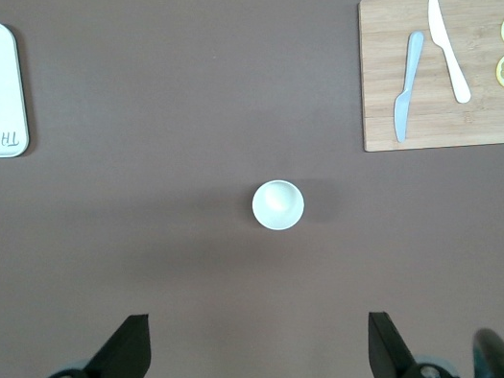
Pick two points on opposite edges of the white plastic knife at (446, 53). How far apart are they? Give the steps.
True size ≈ 16.9 cm
Endpoints: (428, 1), (464, 103)
Size in the image = √((464 - 428)² + (103 - 1)²) = 108 px
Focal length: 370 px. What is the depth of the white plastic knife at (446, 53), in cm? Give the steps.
Distance from the camera = focal length · true size / size in the image = 370 · 16.9 / 108 = 57.9 cm
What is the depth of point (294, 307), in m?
0.660
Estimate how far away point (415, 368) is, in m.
0.105
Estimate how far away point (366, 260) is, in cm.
64.4
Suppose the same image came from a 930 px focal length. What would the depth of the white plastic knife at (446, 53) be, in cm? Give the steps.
Distance from the camera = focal length · true size / size in the image = 930 · 16.9 / 108 = 145.5 cm
